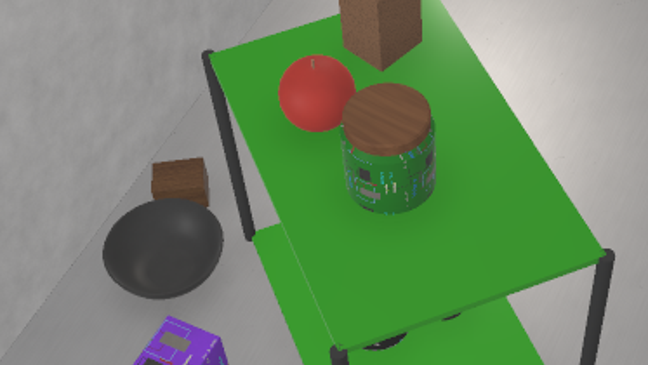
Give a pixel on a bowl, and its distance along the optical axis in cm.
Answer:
[164,247], 147.9 cm

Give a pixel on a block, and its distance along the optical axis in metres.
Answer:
[181,179], 1.497 metres

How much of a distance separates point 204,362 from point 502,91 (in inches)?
26.31

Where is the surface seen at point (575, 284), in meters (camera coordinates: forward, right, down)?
(1.391, 0.307, 0.124)

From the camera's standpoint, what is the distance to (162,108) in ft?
6.733

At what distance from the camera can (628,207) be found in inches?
57.43

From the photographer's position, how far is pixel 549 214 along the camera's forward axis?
3.476ft

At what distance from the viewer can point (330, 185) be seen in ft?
3.630

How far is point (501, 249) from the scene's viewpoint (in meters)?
1.039

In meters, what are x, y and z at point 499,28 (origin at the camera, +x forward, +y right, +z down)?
(1.691, 0.257, -0.224)

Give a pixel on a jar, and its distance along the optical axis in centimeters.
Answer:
(388,148), 100.4 centimeters

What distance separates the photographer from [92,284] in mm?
1457

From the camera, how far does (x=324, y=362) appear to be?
134.2 centimetres

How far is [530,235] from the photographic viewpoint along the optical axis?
3.431 ft

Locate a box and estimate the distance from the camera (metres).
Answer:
(381, 9), 1.137 metres
